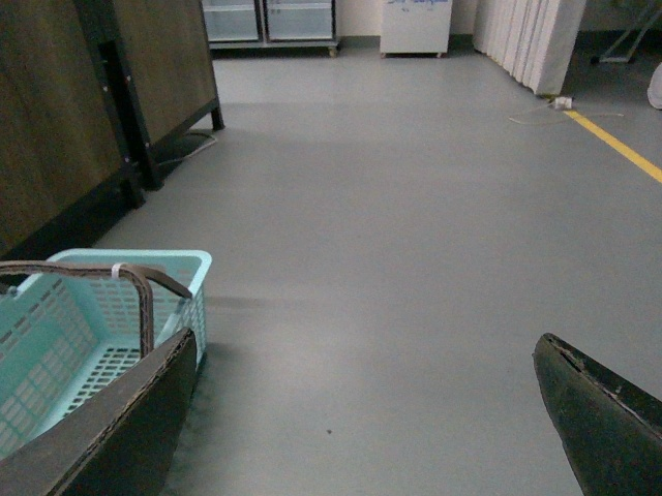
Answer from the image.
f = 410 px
measured depth of the spot at pixel (332, 472): 60.5 cm
range to the spot at pixel (297, 451): 63.4 cm
Euclidean distance the spot at pixel (621, 447) to the basket at (198, 271): 61.5 cm
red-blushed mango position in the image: no red-blushed mango in view
